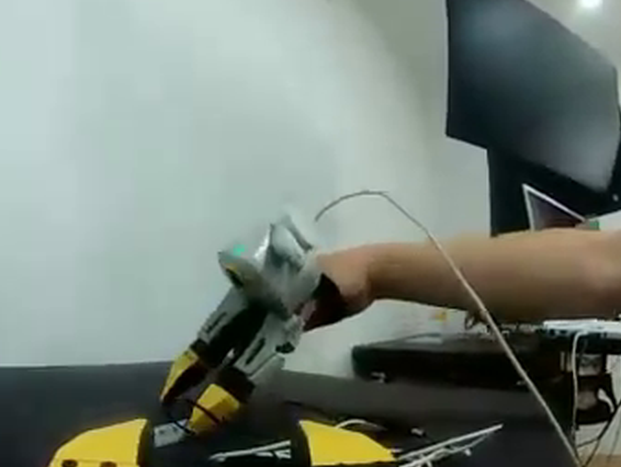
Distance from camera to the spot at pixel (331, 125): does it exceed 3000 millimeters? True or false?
false
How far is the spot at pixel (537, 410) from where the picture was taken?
Around 405 millimeters.
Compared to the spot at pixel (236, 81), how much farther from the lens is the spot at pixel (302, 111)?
Roughly 256 millimeters.
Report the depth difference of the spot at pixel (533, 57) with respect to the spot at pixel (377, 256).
By about 234 millimeters.
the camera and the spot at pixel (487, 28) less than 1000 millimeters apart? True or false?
true
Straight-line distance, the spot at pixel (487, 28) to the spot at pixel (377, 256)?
roughly 527 millimeters
